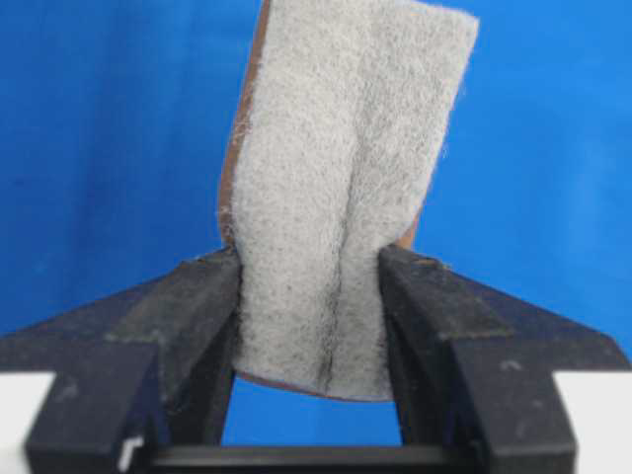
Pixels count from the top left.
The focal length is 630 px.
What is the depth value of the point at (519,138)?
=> 25.9 centimeters
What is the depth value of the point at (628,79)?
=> 25.6 centimeters
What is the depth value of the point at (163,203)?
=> 27.0 centimeters
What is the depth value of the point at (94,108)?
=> 27.8 centimeters
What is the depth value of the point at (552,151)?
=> 25.7 centimeters
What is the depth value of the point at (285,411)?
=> 25.6 centimeters
